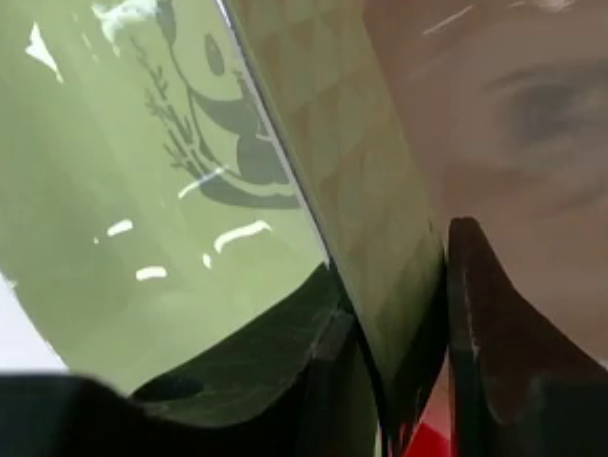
The segment joining the green plate @ x=97, y=55 and the cream plate @ x=598, y=118 has a length of 148 mm.
From the camera's viewpoint, the farther of the cream plate @ x=598, y=118 and the green plate @ x=97, y=55 is the cream plate.
Between point x=235, y=344 and point x=200, y=34, the lens is nearest to point x=235, y=344.
